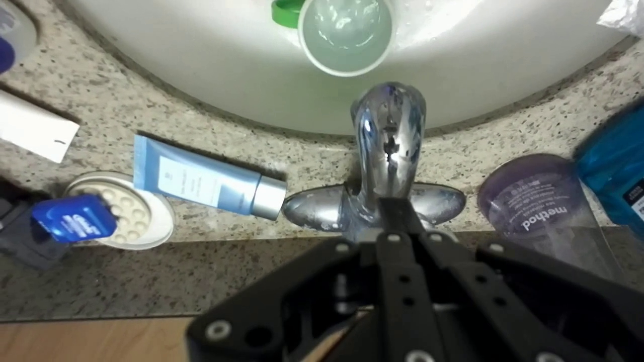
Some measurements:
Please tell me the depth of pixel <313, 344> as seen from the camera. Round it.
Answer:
4in
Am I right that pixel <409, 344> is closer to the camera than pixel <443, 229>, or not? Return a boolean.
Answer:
true
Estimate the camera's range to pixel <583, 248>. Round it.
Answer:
10in
